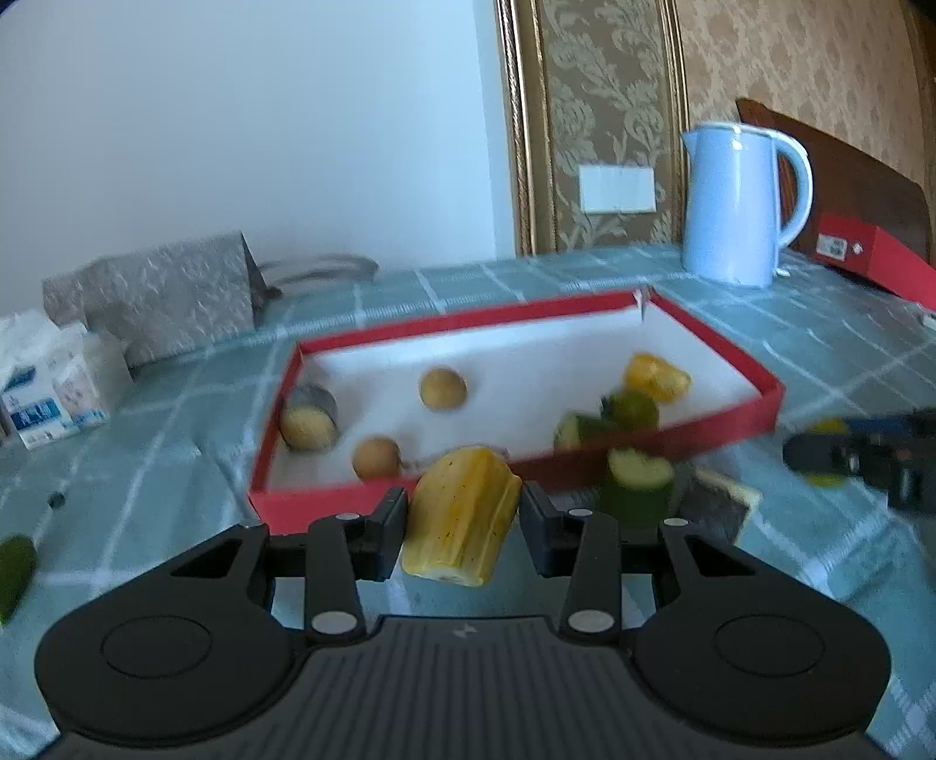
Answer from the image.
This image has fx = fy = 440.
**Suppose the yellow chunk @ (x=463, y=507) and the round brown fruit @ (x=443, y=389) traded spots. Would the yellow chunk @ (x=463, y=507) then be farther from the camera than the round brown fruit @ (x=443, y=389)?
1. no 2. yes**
2.

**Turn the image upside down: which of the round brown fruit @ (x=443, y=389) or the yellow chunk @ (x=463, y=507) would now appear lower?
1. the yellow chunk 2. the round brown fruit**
2.

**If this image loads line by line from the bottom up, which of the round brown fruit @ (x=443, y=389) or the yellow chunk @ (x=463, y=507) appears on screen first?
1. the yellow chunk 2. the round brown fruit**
1.

